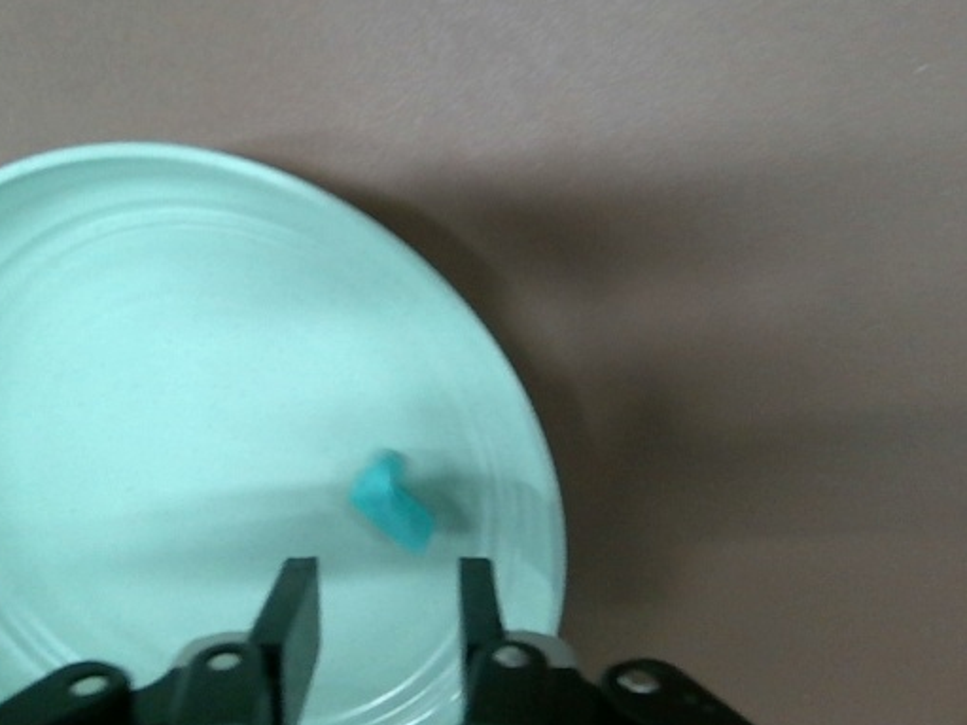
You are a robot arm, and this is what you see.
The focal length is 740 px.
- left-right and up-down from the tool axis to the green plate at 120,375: left: 7.4 centimetres, up: 4.5 centimetres
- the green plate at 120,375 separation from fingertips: 9.4 centimetres
